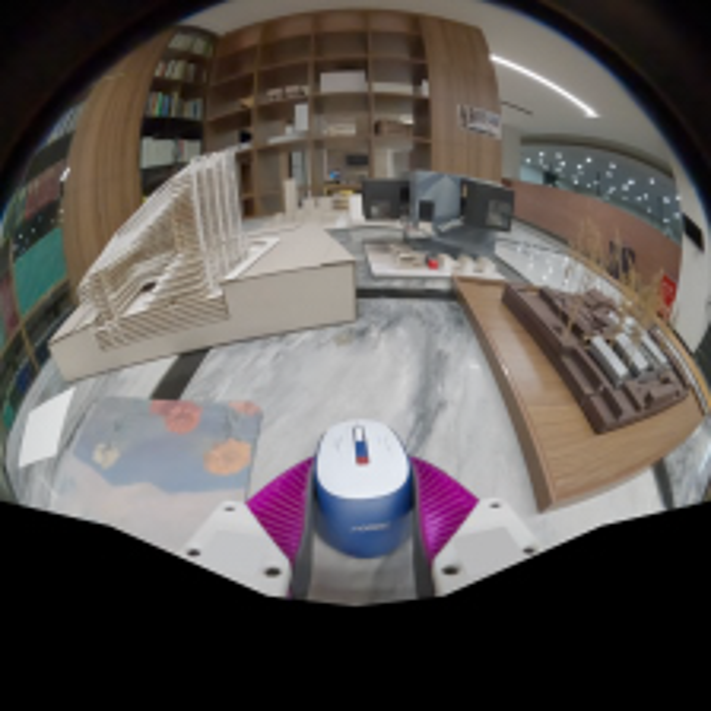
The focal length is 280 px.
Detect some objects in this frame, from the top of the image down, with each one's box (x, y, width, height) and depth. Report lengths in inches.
1. white architectural model: [51, 149, 305, 232]; 10.8 in
2. computer monitor: [362, 178, 47, 41]; 21.1 in
3. computer monitor: [463, 178, 51, 54]; 16.4 in

